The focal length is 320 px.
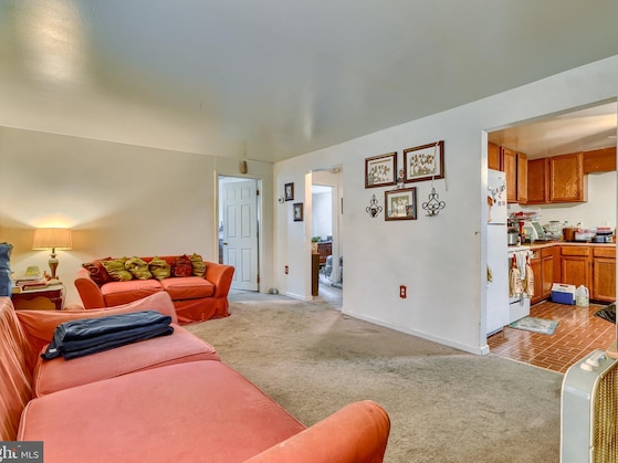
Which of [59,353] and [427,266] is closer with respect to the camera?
[59,353]

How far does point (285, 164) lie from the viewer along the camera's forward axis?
550 cm

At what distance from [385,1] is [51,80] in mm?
2581

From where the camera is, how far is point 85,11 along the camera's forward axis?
1.74m

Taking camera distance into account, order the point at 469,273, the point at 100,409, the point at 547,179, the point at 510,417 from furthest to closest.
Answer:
the point at 547,179
the point at 469,273
the point at 510,417
the point at 100,409

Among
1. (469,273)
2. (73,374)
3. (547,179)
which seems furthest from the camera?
(547,179)

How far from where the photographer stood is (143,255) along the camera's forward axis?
15.2ft

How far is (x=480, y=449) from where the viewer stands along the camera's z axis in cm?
161

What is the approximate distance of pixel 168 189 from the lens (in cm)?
482

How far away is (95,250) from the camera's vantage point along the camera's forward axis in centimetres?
431

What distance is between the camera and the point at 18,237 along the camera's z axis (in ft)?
12.7

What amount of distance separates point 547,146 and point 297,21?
4.21 meters

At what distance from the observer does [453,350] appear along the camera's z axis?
2926mm

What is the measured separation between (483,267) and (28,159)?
202 inches

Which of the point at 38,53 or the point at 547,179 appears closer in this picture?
the point at 38,53

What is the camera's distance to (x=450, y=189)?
10.0ft

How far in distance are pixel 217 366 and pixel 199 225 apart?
12.4 ft

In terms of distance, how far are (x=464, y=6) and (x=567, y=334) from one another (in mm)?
3364

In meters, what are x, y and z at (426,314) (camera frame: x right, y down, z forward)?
(1.20, 0.85, 3.26)

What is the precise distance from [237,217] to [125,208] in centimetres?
192

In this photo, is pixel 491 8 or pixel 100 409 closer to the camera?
pixel 100 409

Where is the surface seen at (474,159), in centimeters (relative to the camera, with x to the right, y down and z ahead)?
(150, -65, 286)

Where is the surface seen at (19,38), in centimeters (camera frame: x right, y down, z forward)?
(-175, -117, 201)
